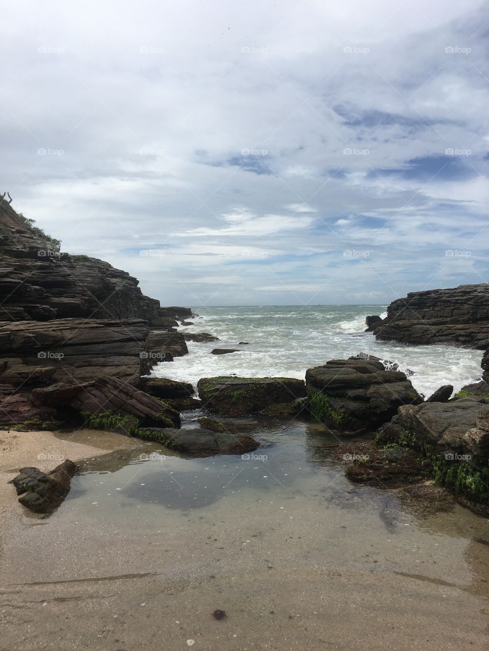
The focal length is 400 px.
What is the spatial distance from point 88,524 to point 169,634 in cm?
275

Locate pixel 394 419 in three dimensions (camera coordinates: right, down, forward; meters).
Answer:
(3.93, 2.48, 10.41)

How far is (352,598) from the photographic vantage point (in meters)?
4.62

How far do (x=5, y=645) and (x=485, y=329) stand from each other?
3585cm

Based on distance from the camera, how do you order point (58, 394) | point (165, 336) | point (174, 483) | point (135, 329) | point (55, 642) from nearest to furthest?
point (55, 642), point (174, 483), point (58, 394), point (135, 329), point (165, 336)

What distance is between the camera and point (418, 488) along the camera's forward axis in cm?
770

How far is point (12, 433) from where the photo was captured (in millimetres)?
10680

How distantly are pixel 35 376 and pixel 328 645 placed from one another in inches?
488

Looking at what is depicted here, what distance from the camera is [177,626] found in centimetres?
420

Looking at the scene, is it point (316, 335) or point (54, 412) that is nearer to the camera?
point (54, 412)

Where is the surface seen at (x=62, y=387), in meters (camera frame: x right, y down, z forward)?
(-5.59, 1.92, 12.15)

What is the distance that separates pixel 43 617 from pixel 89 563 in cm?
96

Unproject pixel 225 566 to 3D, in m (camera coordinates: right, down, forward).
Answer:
(-0.25, 3.20, 5.24)

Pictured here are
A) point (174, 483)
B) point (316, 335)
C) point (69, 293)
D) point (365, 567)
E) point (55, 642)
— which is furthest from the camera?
point (316, 335)

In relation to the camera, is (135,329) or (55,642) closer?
(55,642)

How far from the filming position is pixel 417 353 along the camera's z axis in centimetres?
2747

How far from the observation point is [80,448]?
10.0 metres

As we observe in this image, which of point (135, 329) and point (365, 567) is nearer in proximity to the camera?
point (365, 567)

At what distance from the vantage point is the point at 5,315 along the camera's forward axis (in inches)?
679

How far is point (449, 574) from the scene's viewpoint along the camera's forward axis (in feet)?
16.7

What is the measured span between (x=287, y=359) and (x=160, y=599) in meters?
20.2

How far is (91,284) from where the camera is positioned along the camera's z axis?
27.5 metres

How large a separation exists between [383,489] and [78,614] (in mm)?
5693
